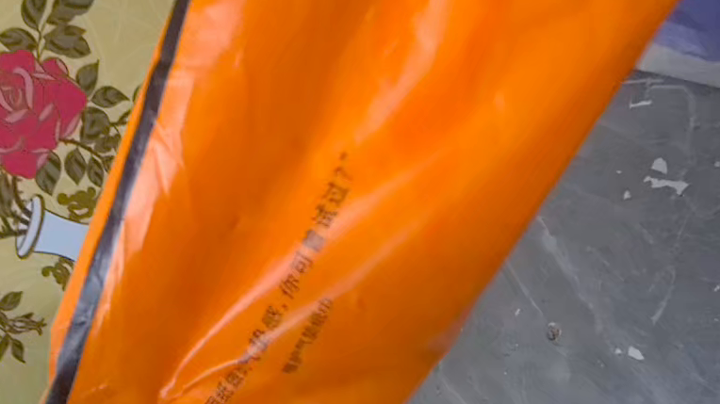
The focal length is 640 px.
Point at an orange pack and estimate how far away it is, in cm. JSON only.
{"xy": [417, 14], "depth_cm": 10.1}
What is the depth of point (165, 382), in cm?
13.5
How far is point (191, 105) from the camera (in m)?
0.108
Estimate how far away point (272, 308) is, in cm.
12.3
